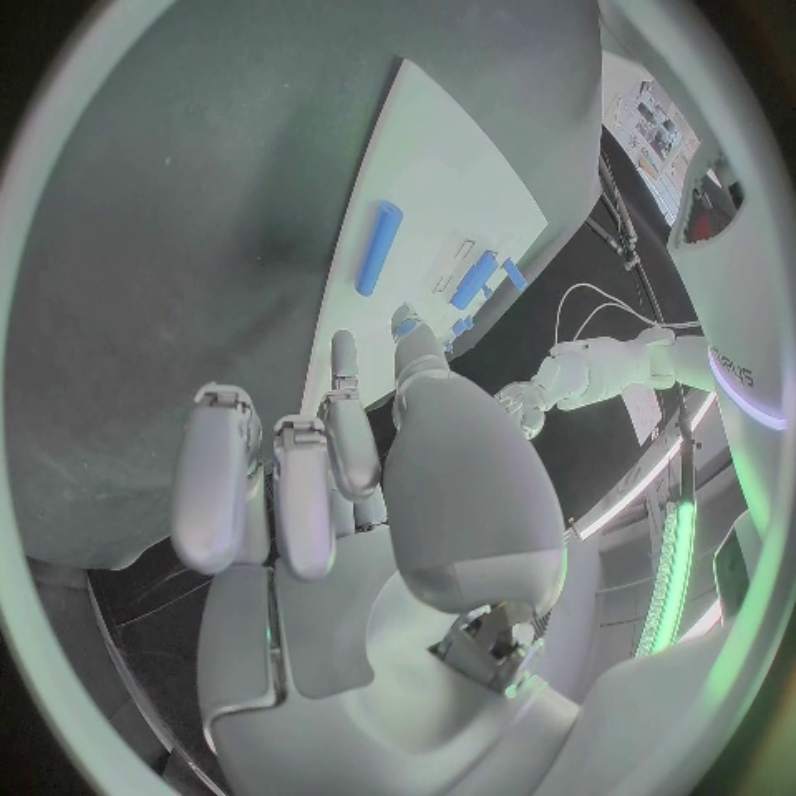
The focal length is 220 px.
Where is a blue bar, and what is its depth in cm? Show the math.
Location: (377, 247)
Endpoints: (365, 295), (392, 205)
Span in pixels = √((392 - 365)² + (295 - 205)²) = 94 px
Physical span ≈ 4.8 cm
Depth = focal length · physical span / span in pixels = 220 · 4.8 / 94 = 11.2 cm
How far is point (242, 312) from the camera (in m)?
0.106
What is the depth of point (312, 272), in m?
0.121
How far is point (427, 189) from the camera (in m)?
0.115
